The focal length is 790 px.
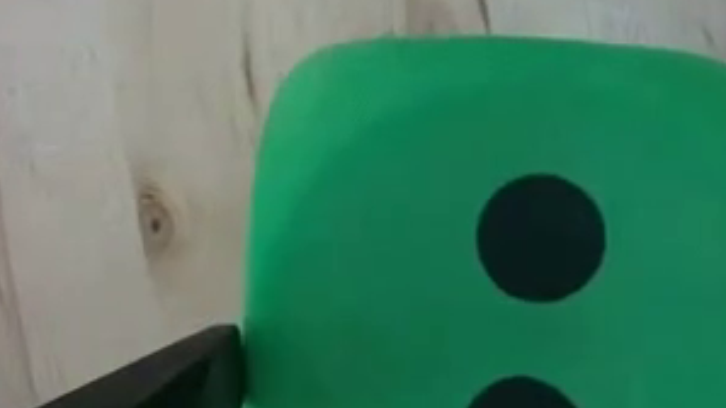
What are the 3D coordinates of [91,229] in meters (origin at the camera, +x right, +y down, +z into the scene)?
(-0.063, 0.006, 0.192)

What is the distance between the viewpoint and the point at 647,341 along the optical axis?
0.098 metres

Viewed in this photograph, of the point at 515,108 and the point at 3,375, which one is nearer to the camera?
the point at 515,108

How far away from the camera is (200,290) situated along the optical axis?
0.620 ft

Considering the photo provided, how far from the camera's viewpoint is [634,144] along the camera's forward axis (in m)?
0.098

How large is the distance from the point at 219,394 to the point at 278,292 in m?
0.015

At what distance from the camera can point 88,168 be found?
191mm

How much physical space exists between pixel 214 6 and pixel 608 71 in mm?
111

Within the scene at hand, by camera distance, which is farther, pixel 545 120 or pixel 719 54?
pixel 719 54

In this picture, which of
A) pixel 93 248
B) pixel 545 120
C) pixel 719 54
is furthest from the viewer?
pixel 93 248

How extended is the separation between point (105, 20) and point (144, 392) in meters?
0.125

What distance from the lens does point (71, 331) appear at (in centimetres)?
19.4

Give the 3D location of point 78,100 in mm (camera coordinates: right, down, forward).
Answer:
(-65, -24, 190)

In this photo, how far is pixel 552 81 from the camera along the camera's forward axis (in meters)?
0.100

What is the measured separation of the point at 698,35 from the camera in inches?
6.72

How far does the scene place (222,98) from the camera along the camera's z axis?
0.610 feet

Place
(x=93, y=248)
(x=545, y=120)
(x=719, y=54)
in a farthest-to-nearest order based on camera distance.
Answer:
(x=93, y=248), (x=719, y=54), (x=545, y=120)

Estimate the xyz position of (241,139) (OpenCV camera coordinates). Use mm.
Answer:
(-27, -15, 186)

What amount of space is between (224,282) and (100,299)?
0.098ft

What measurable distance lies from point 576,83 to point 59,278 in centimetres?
14.0

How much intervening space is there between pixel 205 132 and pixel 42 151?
0.039 m

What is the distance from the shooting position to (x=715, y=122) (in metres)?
0.098

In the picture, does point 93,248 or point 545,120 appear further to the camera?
point 93,248
